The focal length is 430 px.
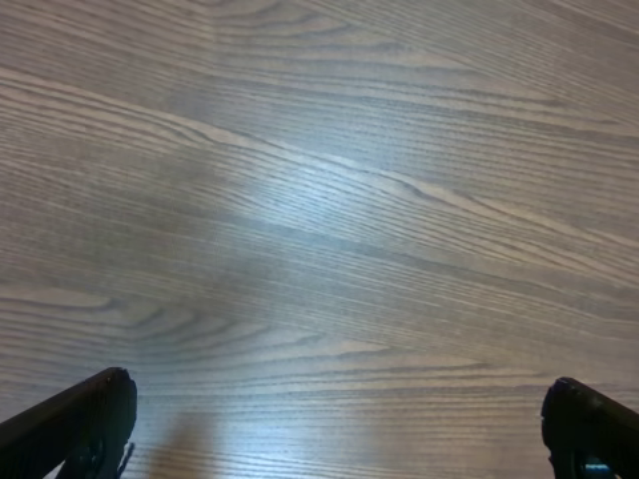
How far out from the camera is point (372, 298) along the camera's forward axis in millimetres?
413

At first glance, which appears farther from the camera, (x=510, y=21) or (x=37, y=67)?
(x=510, y=21)

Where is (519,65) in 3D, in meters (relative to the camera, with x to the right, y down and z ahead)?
(0.204, -0.177, 0.427)

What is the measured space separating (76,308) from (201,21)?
0.856ft

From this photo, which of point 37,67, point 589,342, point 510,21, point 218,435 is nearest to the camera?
point 37,67

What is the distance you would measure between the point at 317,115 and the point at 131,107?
15.6 cm

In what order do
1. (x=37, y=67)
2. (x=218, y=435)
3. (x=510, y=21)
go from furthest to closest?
1. (x=510, y=21)
2. (x=218, y=435)
3. (x=37, y=67)

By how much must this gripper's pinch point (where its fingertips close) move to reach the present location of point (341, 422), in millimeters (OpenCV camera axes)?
(17, 143, 320)

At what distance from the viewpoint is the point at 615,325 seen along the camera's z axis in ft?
1.537

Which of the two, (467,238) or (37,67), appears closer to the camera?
(37,67)

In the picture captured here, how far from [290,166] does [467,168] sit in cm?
17.6

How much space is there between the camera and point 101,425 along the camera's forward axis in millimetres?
85

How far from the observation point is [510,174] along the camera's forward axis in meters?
0.432

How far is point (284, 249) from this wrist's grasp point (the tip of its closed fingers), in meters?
0.302

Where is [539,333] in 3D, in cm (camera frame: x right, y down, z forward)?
(23.7, 10.1, 45.0)

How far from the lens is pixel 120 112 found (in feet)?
1.189

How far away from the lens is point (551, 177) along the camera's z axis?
0.441 meters

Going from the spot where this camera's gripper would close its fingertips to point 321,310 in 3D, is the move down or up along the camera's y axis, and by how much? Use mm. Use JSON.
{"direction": "down", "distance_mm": 32}

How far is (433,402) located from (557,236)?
21.9cm

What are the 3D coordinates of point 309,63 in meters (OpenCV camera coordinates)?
(-0.009, -0.158, 0.388)

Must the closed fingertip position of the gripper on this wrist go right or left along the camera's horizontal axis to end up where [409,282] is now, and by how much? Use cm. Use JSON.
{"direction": "right", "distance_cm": 8.4}

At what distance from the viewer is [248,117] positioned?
38.1 centimetres

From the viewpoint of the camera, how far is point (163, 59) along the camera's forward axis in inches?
14.39

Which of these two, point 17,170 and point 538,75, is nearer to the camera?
point 17,170

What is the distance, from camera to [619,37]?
0.447m

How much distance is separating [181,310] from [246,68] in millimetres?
218

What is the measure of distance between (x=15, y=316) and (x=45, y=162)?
0.125 meters
